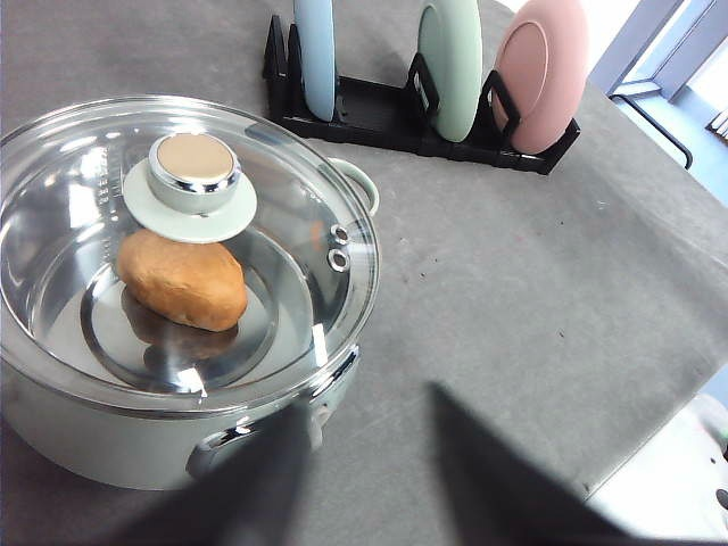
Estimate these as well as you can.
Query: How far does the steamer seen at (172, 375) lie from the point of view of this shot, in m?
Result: Approximately 0.372 m
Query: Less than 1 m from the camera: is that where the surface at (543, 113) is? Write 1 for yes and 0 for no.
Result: 1
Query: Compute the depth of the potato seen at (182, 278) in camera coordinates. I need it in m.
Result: Approximately 0.337 m
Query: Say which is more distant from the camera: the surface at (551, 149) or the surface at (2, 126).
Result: The surface at (551, 149)
